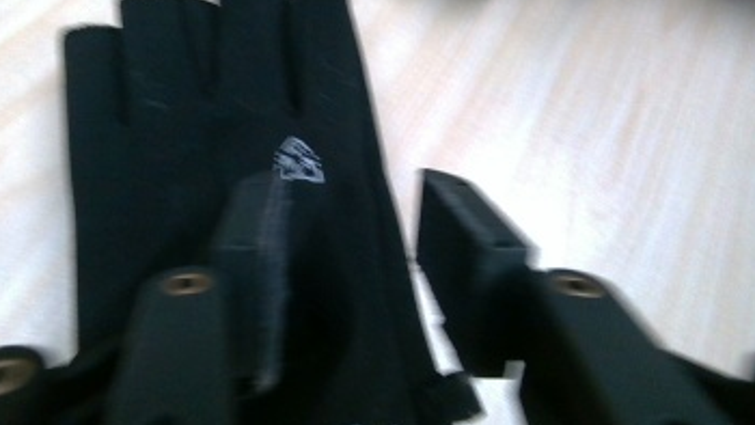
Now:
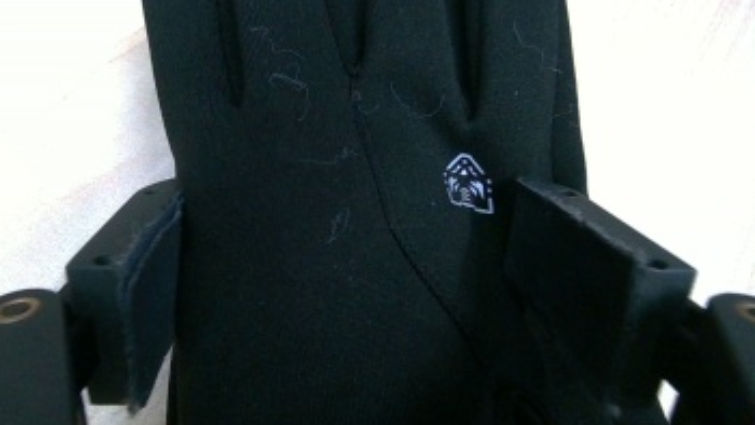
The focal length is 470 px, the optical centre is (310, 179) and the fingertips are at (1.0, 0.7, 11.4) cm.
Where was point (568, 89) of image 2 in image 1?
[364, 98]
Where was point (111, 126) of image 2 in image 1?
[20, 149]
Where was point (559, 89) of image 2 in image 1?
[358, 98]
